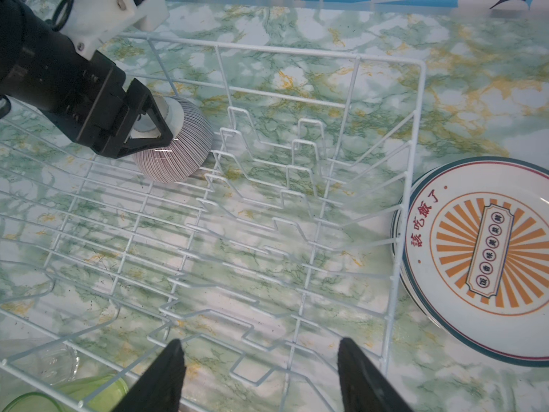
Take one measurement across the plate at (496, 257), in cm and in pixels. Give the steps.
Real size ≈ 17.8 cm
Edge pixels: (496, 157), (496, 358)
Size in pixels = 358 − 157 = 201 px
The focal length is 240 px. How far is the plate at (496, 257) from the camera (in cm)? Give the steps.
Depth = focal length × real size ÷ size in pixels = 240 × 17.8 ÷ 201 = 21.3 cm
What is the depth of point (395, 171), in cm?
30.4
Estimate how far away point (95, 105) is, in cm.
20.3
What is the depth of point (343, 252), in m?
0.288
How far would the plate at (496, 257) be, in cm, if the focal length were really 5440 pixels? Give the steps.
Depth = focal length × real size ÷ size in pixels = 5440 × 17.8 ÷ 201 = 481.8 cm
